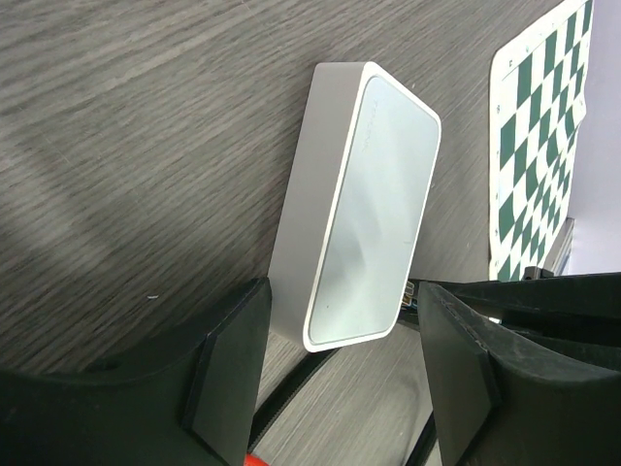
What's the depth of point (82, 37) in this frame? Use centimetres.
9.7 cm.

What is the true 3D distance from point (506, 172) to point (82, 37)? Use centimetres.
33.0 cm.

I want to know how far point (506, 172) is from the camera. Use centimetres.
34.5 cm.

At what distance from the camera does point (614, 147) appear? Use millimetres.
581 mm.

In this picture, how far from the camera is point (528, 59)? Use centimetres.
32.5 cm.

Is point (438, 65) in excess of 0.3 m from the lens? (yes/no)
No.

